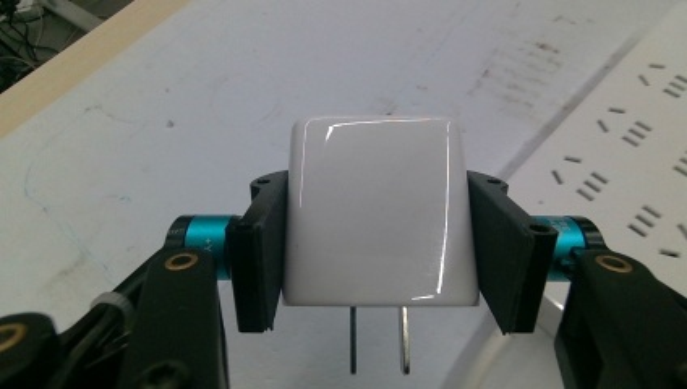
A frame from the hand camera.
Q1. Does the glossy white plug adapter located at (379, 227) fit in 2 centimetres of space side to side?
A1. No

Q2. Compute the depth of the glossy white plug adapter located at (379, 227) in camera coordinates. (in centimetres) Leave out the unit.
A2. 7.8

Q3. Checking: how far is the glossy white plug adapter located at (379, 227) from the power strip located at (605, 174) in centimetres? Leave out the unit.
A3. 15.2

